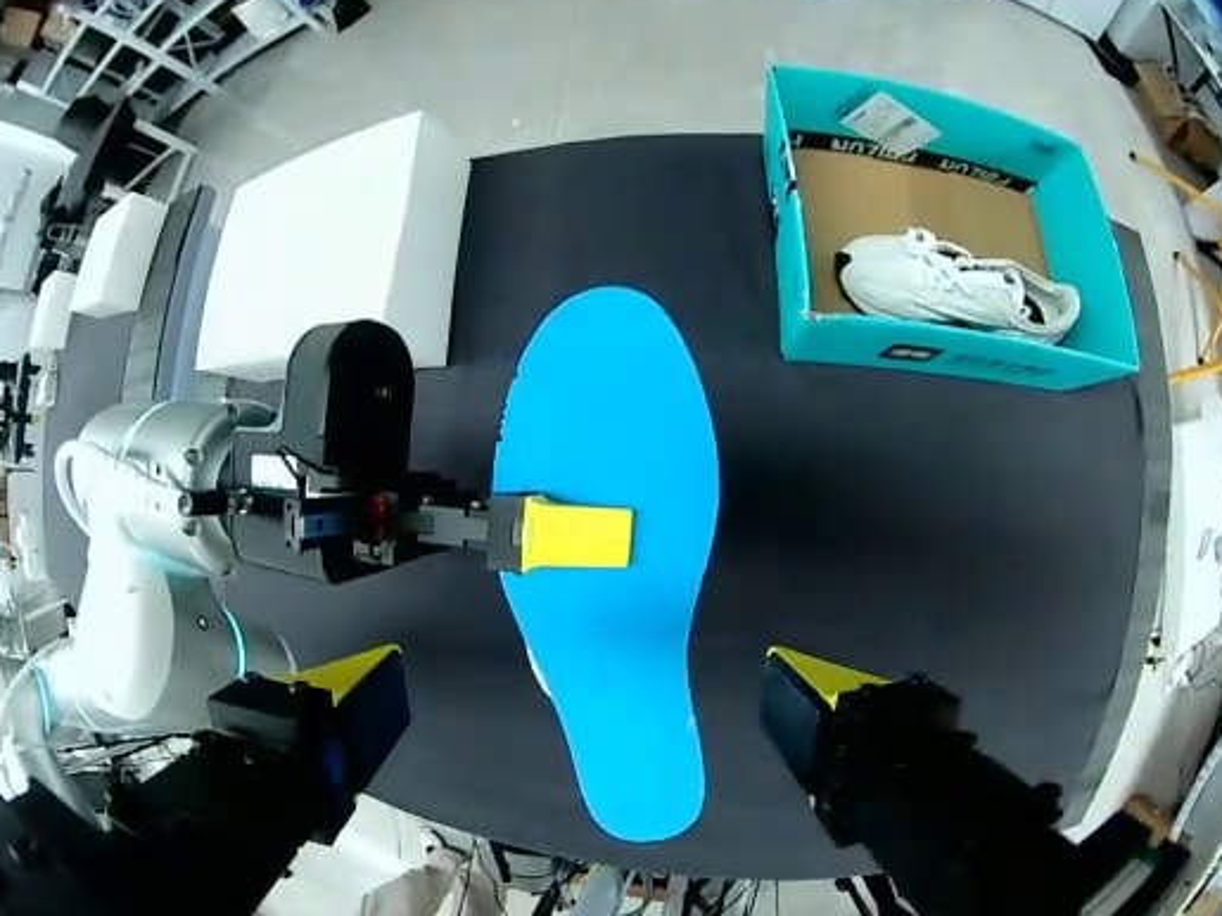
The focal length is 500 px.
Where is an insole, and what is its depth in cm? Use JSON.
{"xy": [611, 580], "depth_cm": 18.5}
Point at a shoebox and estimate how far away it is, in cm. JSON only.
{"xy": [812, 176], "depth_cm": 47.5}
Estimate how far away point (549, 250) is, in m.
0.563
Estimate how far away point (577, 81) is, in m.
1.370
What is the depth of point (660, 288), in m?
0.530
